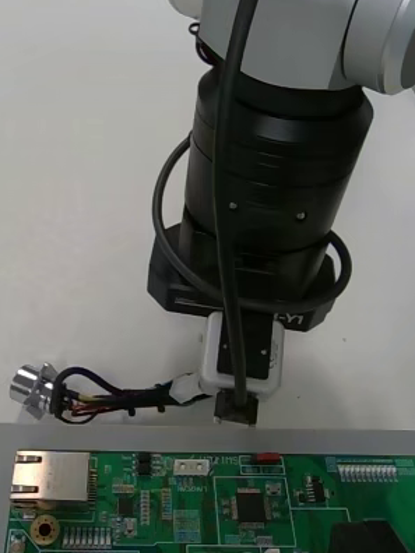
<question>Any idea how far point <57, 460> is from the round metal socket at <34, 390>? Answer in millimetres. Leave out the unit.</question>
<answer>198</answer>
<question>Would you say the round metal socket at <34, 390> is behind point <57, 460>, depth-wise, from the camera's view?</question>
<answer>Yes</answer>
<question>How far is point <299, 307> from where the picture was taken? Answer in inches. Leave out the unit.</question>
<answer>11.9</answer>
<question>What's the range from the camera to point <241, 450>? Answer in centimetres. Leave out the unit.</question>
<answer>19.8</answer>
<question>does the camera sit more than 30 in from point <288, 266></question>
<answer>No</answer>
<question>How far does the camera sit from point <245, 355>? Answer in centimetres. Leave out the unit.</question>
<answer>27.6</answer>
